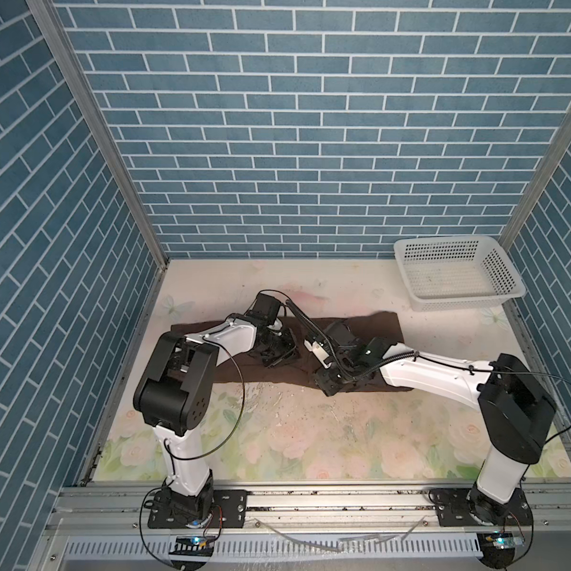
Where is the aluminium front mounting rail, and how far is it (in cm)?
(117, 509), 76.6 cm
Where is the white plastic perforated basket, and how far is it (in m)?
(444, 273), 1.200 m
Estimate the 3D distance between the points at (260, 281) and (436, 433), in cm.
69.5
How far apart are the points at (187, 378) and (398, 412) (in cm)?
58.1
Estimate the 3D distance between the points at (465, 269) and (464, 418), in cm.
53.5
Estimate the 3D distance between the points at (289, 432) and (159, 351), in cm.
45.1
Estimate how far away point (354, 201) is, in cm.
108.1
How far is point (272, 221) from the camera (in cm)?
114.6
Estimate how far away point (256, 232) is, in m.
1.186
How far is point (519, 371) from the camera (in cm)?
49.4
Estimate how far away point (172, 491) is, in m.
0.640
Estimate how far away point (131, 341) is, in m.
1.074
